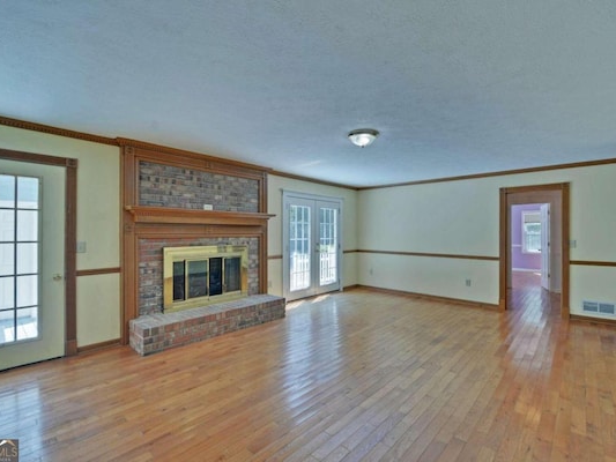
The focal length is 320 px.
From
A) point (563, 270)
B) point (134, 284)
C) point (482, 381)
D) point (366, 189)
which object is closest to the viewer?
point (482, 381)

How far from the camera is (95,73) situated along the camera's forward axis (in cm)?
229

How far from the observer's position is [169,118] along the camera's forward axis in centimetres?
316

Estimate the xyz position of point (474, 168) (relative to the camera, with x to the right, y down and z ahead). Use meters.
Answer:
(2.72, -1.03, 5.19)

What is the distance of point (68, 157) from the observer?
3.62 metres

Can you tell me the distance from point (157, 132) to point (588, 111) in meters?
4.21

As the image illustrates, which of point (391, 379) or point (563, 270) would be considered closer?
point (391, 379)

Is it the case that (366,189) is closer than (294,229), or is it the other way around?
(294,229)

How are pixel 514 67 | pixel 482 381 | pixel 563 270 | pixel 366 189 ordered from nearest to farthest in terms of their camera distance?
pixel 514 67 < pixel 482 381 < pixel 563 270 < pixel 366 189

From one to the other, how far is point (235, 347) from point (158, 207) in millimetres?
1940

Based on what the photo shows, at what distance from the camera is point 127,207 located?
12.8 ft

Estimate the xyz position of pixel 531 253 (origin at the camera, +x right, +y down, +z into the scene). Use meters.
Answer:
(7.24, 0.73, 10.25)

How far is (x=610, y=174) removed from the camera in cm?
449

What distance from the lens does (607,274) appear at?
452 centimetres

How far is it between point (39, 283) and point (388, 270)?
230 inches

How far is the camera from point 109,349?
3.82m

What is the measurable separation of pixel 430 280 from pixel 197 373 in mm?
4820

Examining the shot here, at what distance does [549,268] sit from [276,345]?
676 cm

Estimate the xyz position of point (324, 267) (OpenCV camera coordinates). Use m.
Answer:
(0.35, 0.77, 6.86)

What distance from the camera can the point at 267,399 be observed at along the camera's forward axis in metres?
2.64

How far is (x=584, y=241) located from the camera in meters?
4.70

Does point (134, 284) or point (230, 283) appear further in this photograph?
point (230, 283)

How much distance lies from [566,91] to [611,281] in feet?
11.9
